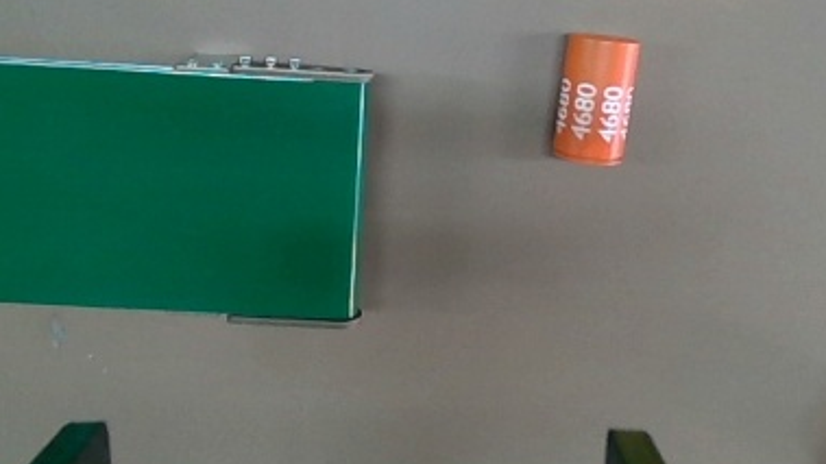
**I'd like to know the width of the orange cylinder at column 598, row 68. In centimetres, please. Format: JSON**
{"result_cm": 4.5}

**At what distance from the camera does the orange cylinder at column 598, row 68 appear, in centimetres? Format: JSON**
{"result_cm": 53.2}

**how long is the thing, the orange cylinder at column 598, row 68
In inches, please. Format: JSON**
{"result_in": 3.2}

